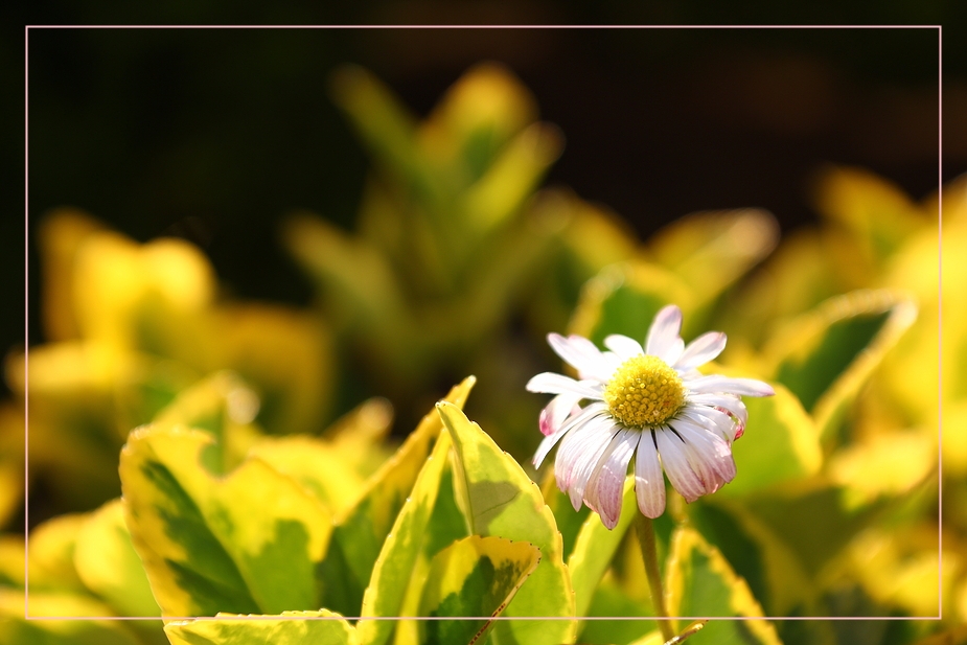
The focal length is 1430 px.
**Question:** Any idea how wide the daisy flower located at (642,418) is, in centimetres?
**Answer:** 2.3 cm

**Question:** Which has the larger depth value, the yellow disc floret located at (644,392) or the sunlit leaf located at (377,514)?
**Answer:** the sunlit leaf

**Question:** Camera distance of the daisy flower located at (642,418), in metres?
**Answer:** 0.137 m

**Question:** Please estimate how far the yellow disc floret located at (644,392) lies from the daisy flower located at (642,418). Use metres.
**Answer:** 0.003 m

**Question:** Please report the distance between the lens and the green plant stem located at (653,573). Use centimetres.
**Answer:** 14.6 cm

